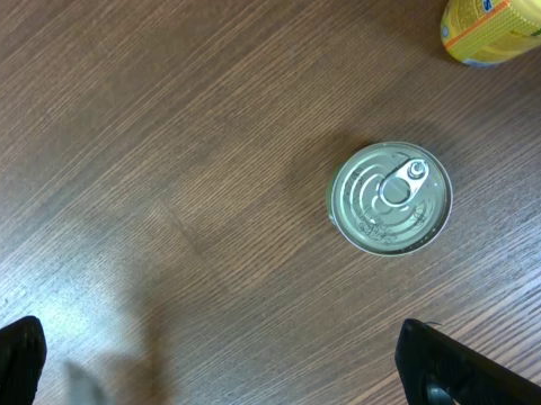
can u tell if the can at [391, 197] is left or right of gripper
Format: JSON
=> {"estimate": "right"}
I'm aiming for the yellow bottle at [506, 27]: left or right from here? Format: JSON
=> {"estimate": "right"}
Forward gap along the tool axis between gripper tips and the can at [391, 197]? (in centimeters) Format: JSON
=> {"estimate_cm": 14.9}
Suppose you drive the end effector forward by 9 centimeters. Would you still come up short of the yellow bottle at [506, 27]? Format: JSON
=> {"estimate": true}
